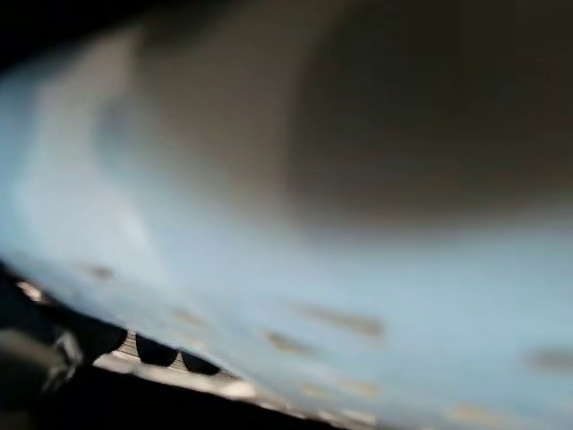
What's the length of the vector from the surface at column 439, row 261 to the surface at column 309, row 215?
3.5 cm
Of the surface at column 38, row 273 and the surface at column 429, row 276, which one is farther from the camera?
the surface at column 38, row 273
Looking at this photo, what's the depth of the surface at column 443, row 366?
8.2 cm
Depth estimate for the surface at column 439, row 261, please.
7.3 cm
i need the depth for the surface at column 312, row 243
8.0 cm
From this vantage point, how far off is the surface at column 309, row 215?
8.0 cm
